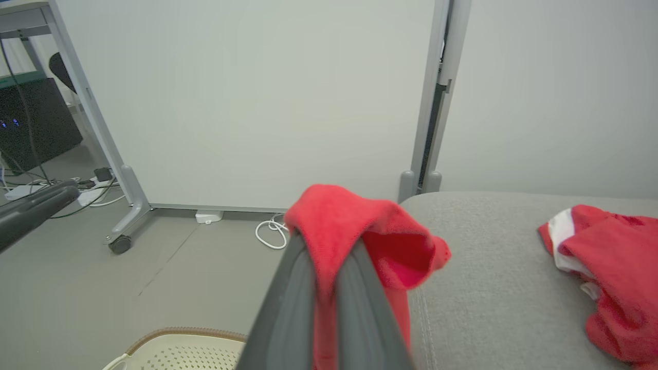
Pixel column 67, row 309 has a depth from the camera of 651 millimeters.
Of pixel column 531, row 243 and pixel column 170, row 284, the one nearer the lens is pixel column 531, row 243.
Relative to the camera, pixel column 568, row 256 sits at a depth of 267 millimeters.
The direct distance between pixel column 208, row 173 and pixel column 170, row 284 works out to 352 millimeters.
